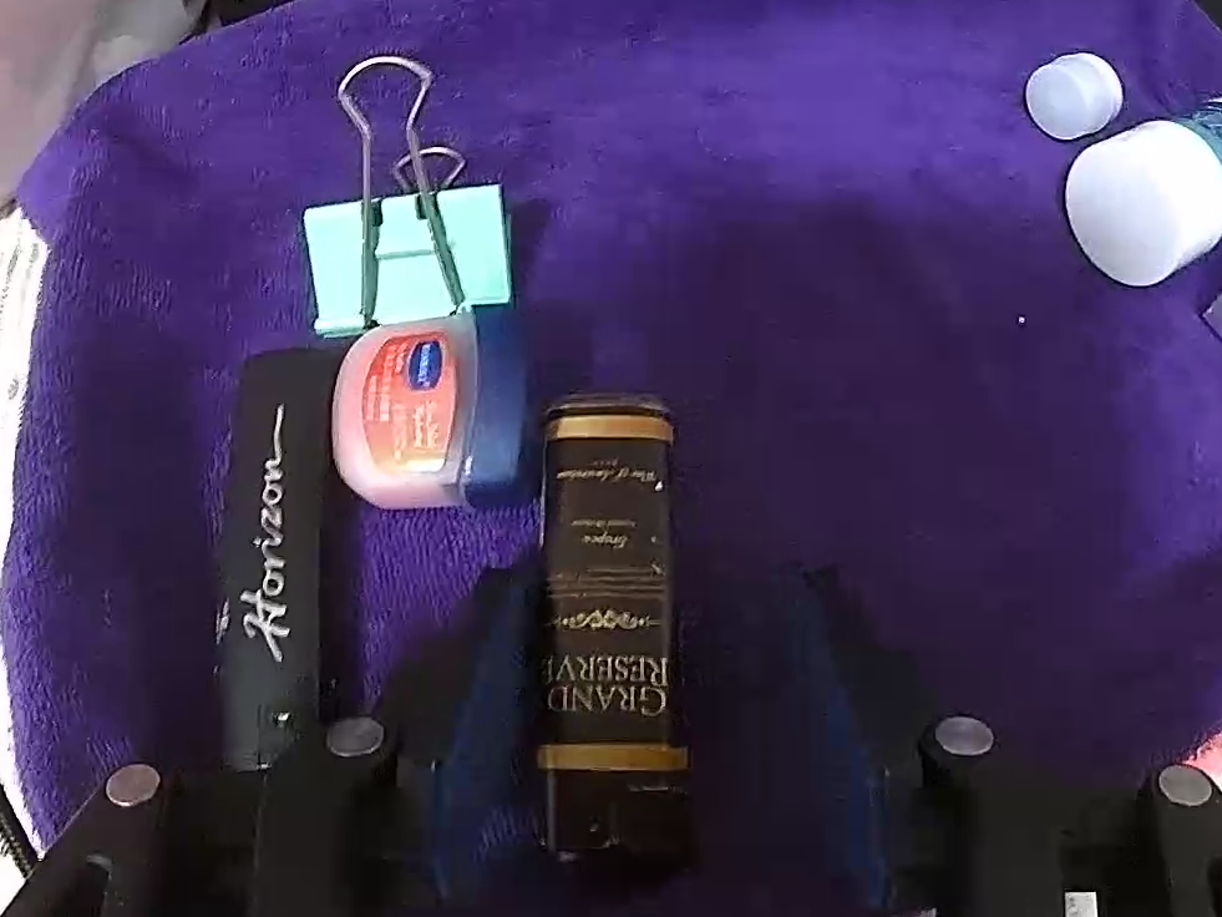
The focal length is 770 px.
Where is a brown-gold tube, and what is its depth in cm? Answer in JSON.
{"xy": [611, 731], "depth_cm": 10.7}
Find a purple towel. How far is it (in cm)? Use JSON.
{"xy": [784, 192], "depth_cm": 17.1}
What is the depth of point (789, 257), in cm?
16.2
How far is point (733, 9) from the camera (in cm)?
18.7
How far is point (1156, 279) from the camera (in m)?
0.150
